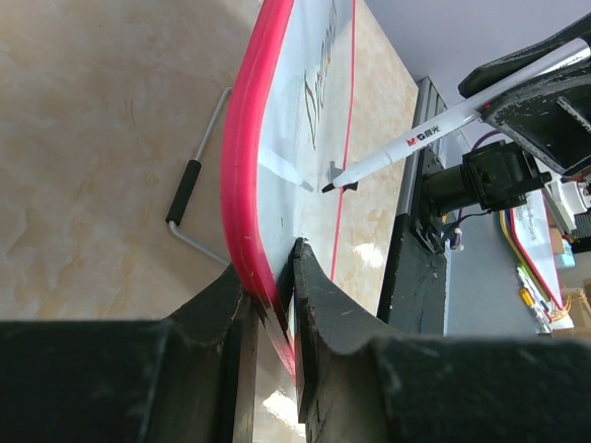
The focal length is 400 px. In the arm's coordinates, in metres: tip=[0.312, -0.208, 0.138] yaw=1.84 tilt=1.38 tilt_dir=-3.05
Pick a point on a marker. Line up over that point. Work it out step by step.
Marker: pixel (576, 51)
Where the gripper would land: (132, 303)
Offset right in the image ≈ 0.084 m
Offset up in the image ≈ 0.087 m
Image right, in the arm's axes = (cos(yaw), sin(yaw)) = (cos(1.84), sin(1.84)) = (-0.266, 0.964)
Image up, in the arm's axes = (-sin(yaw), cos(yaw)) = (-0.964, -0.266)
Move = offset right × image right + offset up × image up = 0.084 × (-0.266, 0.964) + 0.087 × (-0.964, -0.266) = (-0.106, 0.058) m
New position = tip + move = (0.312, -0.208) + (-0.106, 0.058) = (0.206, -0.150) m
Distance to move = √((-0.106)² + 0.058²) = 0.121 m
Lined up to begin with (within 0.02 m)? 0.121 ≥ 0.02, so no
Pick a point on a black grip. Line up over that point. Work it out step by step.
Black grip: pixel (189, 179)
Where the gripper would land: (132, 303)
Offset right in the image ≈ 0.025 m
Offset up in the image ≈ 0.091 m
Image right, in the arm's axes = (cos(yaw), sin(yaw)) = (cos(1.84), sin(1.84)) = (-0.266, 0.964)
Image up, in the arm's axes = (-sin(yaw), cos(yaw)) = (-0.964, -0.266)
Move = offset right × image right + offset up × image up = 0.025 × (-0.266, 0.964) + 0.091 × (-0.964, -0.266) = (-0.094, 0.000) m
New position = tip + move = (0.312, -0.208) + (-0.094, 0.000) = (0.218, -0.208) m
Distance to move = √((-0.094)² + 0.000²) = 0.094 m
Lined up to begin with (within 0.02 m)? 0.094 ≥ 0.02, so no
